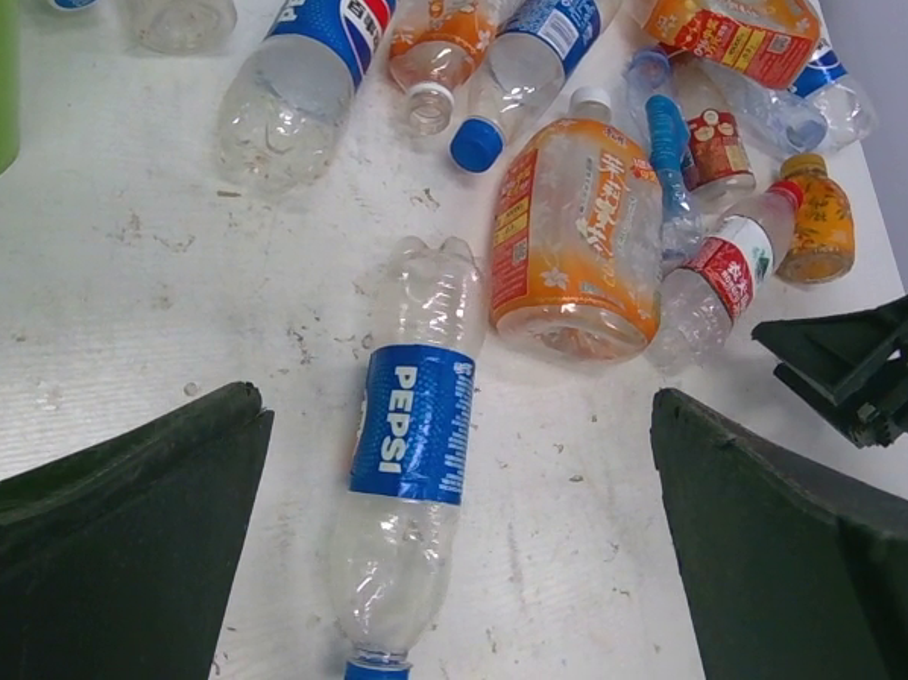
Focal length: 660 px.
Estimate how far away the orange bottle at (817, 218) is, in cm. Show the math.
Real size: about 12.1 cm
Endpoints: (815, 283), (820, 156)
Size in the image = sqrt((820 - 815)^2 + (283 - 156)^2) = 127 px
Distance from the camera = focal length * real size / size in the image = 660 * 12.1 / 127 = 62.9 cm
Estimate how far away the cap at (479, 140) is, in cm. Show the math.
Real size: about 3.3 cm
Endpoints: (464, 167), (491, 122)
Size in the image = sqrt((491 - 464)^2 + (167 - 122)^2) = 52 px
Distance from the camera = focal length * real size / size in the image = 660 * 3.3 / 52 = 41.9 cm
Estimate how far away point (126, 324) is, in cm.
31.9
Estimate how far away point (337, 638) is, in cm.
33.4
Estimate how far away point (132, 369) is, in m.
0.316
